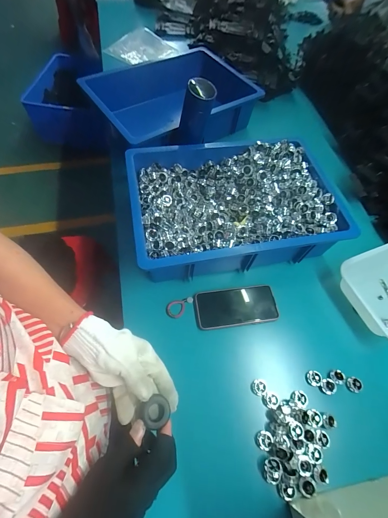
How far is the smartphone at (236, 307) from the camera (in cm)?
52.6
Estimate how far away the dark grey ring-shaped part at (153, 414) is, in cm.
32.6
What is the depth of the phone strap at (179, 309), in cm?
52.1
